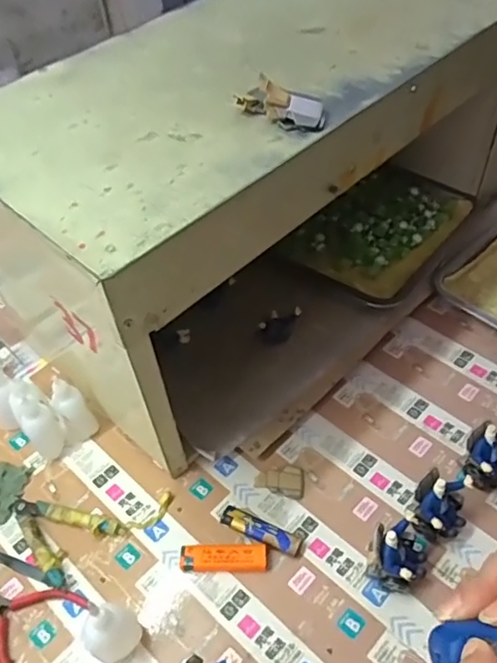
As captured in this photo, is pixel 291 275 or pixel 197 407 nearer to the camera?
pixel 197 407

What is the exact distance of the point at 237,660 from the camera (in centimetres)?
45.0

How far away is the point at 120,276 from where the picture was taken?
1.227ft

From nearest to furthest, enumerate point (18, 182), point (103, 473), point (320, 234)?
point (18, 182), point (103, 473), point (320, 234)

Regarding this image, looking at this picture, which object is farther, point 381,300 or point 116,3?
point 116,3

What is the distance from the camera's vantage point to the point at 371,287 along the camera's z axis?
69.7 cm

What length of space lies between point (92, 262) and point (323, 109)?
0.23 metres

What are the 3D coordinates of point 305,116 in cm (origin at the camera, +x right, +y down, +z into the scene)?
(4.5, -16.9, 46.4)

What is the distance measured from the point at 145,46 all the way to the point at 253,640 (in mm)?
568

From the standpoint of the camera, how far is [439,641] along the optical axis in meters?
0.20

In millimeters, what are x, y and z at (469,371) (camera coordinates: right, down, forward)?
(253, 47, 643)

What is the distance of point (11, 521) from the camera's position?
543mm

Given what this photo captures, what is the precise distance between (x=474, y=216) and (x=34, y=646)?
723mm

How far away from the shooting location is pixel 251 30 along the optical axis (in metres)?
0.60

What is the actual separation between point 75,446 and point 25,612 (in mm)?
175

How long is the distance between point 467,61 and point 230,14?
24.8cm

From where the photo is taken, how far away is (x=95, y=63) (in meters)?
0.56

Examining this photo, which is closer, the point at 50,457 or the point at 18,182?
the point at 18,182

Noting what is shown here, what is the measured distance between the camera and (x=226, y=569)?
495 mm

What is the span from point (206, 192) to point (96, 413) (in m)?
0.31

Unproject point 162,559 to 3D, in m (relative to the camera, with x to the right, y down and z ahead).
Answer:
(-0.080, 0.214, 0.512)

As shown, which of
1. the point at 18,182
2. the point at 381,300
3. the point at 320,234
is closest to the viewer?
the point at 18,182

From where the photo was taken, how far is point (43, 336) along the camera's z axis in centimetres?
69.4
